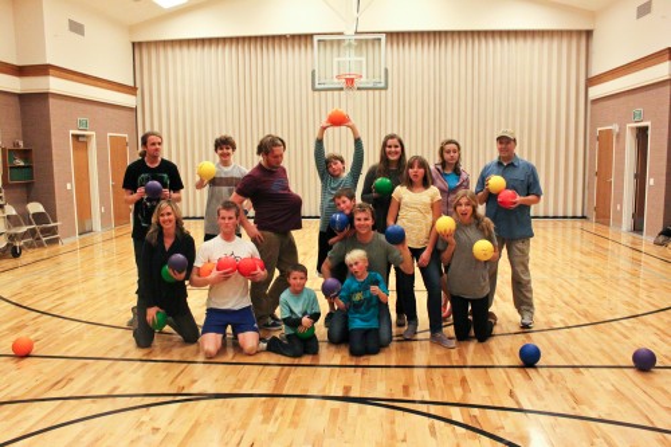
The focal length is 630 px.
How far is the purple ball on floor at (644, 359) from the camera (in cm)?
454.7
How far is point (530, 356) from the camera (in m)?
4.660
